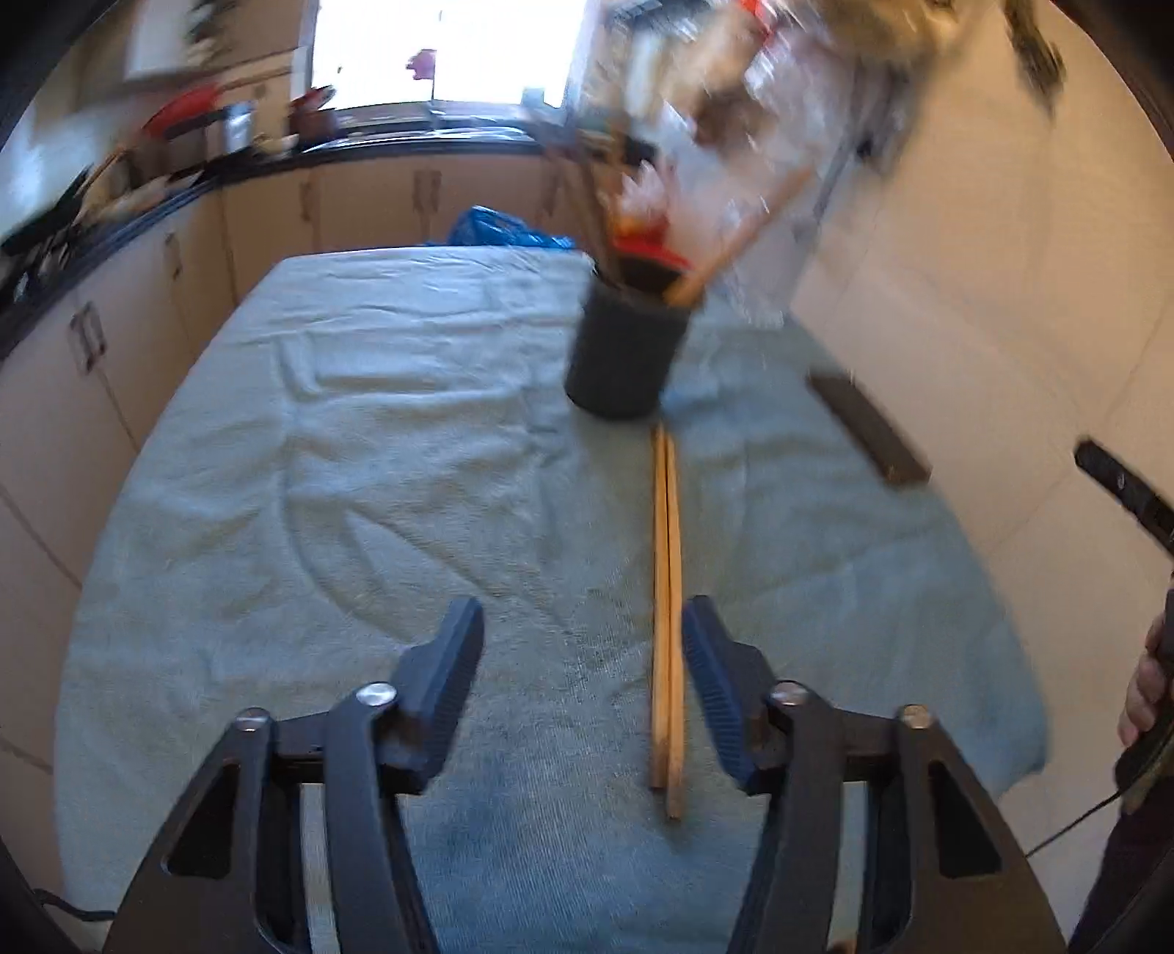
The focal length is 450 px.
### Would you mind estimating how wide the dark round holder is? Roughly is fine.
About 68 millimeters across.

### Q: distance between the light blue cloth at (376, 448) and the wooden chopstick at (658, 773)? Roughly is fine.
They're about 240 millimeters apart.

